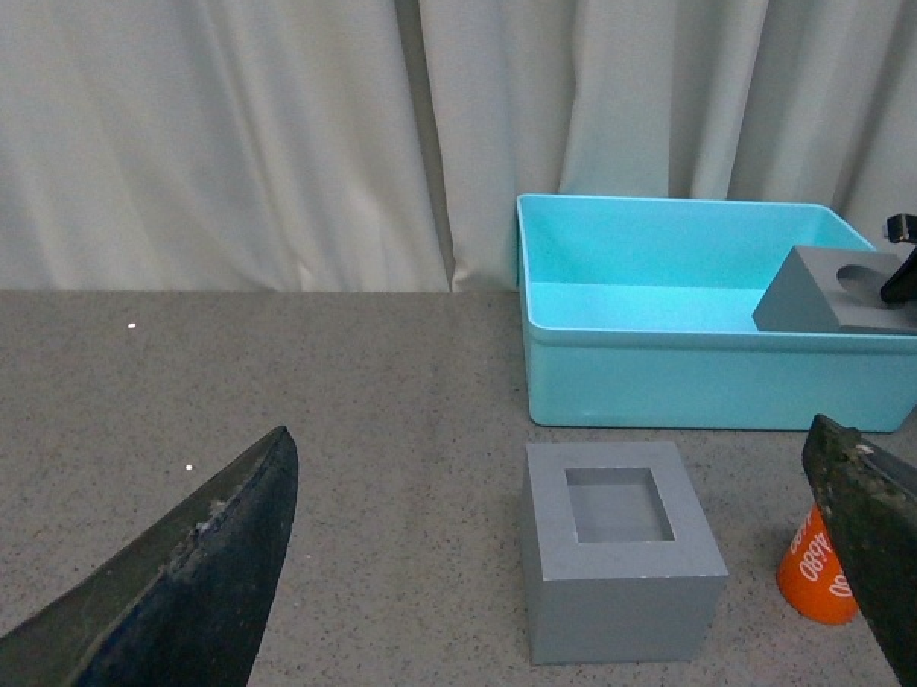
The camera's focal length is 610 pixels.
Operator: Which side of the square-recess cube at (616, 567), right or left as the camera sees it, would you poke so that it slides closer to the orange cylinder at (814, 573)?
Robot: left
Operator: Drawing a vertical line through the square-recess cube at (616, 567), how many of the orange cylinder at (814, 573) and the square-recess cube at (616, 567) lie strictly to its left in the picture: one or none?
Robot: none
